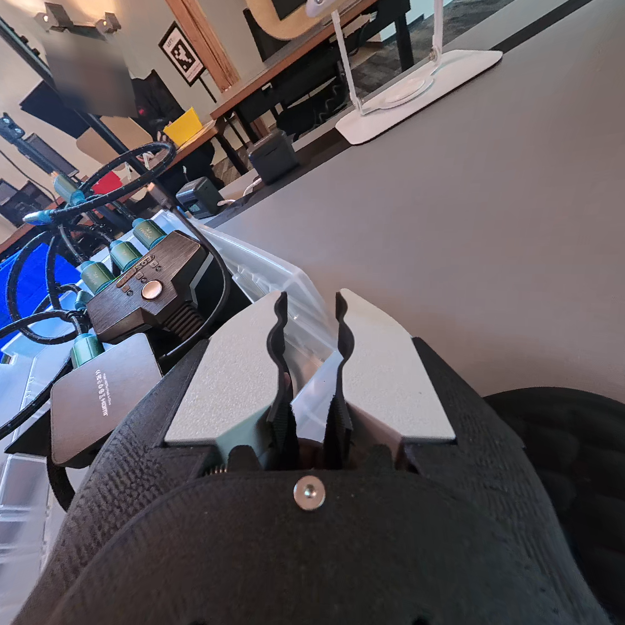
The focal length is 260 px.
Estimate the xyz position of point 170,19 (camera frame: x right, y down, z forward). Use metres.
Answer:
(-2.050, -4.215, 3.774)

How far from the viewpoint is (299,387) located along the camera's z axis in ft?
0.63

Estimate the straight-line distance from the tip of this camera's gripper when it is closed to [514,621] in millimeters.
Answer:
123

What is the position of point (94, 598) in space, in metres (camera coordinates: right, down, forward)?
(-0.032, 0.042, 0.038)

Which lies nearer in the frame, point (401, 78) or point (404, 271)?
point (404, 271)

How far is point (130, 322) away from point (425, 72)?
57.9 centimetres

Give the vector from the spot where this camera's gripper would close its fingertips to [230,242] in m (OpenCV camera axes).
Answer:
(-0.055, -0.038, 0.034)

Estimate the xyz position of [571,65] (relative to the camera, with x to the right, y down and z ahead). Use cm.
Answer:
(27.5, -26.3, 27.9)

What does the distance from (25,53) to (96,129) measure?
0.26 m

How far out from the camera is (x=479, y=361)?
154 millimetres

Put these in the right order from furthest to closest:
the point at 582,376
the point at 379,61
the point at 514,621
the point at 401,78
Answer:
the point at 379,61
the point at 401,78
the point at 582,376
the point at 514,621

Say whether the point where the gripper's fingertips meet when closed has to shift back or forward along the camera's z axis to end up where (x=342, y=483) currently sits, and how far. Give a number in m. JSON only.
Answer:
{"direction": "back", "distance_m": 0.093}

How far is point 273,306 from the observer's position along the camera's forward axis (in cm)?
11.2

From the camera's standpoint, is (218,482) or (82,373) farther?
(82,373)

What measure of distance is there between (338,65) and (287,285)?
2183 millimetres

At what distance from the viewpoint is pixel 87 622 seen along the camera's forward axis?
1.43 inches

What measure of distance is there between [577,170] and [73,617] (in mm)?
324

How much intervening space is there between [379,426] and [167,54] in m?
3.23

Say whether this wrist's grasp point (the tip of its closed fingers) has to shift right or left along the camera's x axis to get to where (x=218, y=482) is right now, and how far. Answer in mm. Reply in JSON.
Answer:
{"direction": "left", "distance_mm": 18}

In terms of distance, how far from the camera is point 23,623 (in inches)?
1.55

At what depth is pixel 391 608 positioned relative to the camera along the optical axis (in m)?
0.04

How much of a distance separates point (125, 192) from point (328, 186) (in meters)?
0.25

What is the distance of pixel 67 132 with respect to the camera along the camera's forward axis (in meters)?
1.35

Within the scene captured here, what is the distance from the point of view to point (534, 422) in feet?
0.37

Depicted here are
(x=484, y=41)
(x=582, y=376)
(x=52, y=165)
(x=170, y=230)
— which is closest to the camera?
(x=582, y=376)

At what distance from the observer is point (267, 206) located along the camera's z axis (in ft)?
1.42
